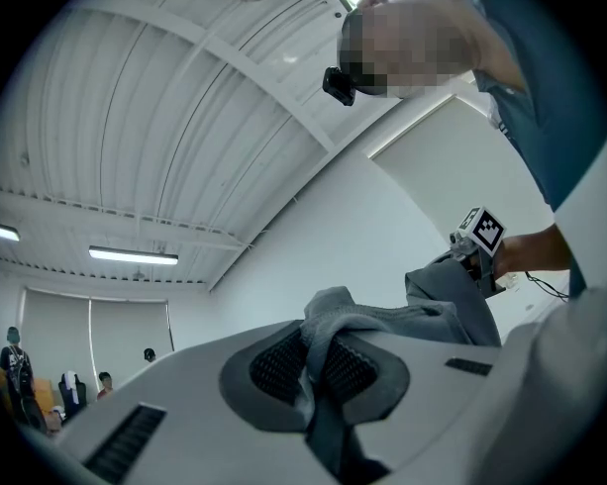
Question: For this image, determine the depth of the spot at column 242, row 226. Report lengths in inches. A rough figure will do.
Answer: 83 in

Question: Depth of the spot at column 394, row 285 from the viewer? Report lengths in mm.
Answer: 1088 mm

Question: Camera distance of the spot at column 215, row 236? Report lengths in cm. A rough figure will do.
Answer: 195 cm

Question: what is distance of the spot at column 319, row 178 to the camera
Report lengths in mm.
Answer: 1677 mm

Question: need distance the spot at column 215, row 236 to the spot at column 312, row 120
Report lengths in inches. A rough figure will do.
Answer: 73 in

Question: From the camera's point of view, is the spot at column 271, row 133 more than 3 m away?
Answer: No

